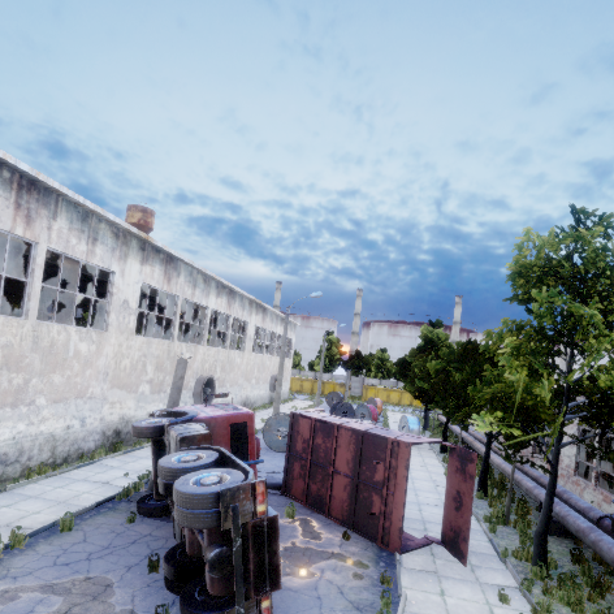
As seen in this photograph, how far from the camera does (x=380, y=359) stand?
247 feet

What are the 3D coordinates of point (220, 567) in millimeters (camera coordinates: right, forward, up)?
(-1508, 6845, -4576)

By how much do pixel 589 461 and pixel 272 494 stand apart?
27.8 m

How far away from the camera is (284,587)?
28.4ft

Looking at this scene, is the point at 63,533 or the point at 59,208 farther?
the point at 59,208

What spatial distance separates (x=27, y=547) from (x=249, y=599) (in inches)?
233

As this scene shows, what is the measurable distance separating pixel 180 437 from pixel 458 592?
7.57 meters

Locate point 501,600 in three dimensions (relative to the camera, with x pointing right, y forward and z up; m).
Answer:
(4.52, 8.95, -6.83)

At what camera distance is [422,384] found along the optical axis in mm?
26930

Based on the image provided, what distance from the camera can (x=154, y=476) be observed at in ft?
40.1

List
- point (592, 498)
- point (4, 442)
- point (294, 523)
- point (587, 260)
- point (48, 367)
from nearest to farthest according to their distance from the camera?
1. point (587, 260)
2. point (294, 523)
3. point (4, 442)
4. point (48, 367)
5. point (592, 498)

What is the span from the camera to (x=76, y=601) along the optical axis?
24.4 feet

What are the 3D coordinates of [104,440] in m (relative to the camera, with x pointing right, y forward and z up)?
(-8.98, 18.06, -6.01)

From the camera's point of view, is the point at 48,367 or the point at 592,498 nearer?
the point at 48,367

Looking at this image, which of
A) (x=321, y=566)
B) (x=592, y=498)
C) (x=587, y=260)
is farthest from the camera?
(x=592, y=498)

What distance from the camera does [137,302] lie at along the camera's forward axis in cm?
2000

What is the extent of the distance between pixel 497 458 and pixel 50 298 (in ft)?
125

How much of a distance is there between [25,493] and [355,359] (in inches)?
2620

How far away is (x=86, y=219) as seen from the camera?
54.3ft

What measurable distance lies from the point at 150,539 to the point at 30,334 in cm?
824

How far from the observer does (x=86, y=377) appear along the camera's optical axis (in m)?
16.8

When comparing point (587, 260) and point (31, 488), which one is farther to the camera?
point (31, 488)

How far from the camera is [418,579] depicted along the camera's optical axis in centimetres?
962
